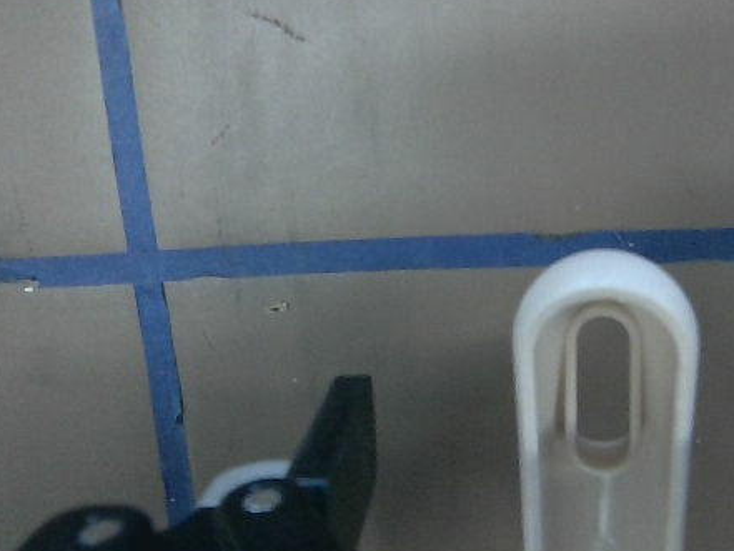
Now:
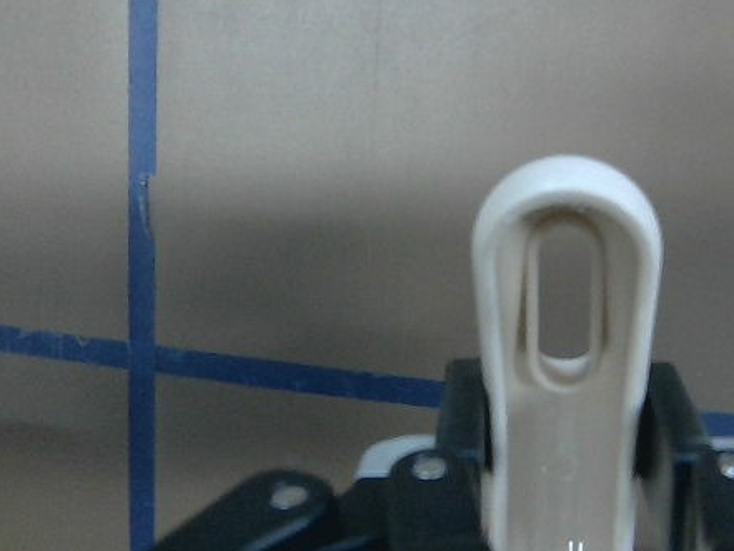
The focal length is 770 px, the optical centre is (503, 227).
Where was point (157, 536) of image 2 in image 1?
out of view
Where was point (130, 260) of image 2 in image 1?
out of view
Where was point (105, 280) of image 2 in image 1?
out of view
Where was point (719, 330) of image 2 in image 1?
out of view
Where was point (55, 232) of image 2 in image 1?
out of view
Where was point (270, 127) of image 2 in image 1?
out of view
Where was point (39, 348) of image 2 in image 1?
out of view
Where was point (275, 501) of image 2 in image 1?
on the gripper
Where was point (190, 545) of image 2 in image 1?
on the gripper
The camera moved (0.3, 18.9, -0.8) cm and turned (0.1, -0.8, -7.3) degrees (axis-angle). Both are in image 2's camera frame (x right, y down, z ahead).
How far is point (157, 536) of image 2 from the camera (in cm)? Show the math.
Same point in image 1: out of view, so can't triangulate
Depth ≈ 27.8 cm
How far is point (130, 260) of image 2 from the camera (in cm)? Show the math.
Same point in image 1: out of view, so can't triangulate
Depth ≈ 27.0 cm
